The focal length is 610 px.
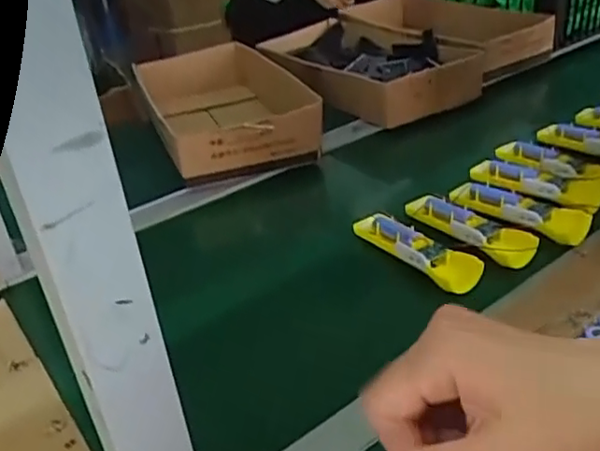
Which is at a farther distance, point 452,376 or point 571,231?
point 571,231

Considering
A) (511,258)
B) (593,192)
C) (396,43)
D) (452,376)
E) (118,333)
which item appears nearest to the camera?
(452,376)

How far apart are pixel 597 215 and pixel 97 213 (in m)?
0.606

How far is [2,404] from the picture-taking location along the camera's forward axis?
0.534 metres

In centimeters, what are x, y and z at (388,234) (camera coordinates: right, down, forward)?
(9.8, 1.0, 67.5)

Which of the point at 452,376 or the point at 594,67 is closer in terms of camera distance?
the point at 452,376

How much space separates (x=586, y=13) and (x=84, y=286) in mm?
1072

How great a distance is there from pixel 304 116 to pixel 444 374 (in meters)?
0.600

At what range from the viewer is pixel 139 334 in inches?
11.81

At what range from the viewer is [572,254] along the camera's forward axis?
0.641 m

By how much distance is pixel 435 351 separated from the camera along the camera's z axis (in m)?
0.250

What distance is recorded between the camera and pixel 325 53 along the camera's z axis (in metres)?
1.135

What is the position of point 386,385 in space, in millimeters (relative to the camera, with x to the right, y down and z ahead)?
(36, 67, 257)

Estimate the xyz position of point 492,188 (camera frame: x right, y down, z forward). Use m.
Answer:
(0.231, -0.044, 0.733)

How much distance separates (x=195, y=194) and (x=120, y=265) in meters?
0.522

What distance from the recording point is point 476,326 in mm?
260

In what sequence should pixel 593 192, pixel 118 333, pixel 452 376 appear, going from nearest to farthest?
pixel 452 376 < pixel 118 333 < pixel 593 192

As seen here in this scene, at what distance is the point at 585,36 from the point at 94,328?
1.105 meters

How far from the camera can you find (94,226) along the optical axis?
26.4 cm

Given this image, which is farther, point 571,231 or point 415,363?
point 571,231

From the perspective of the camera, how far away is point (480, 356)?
245 millimetres

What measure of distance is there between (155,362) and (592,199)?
60.7 cm

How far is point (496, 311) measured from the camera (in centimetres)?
58.3
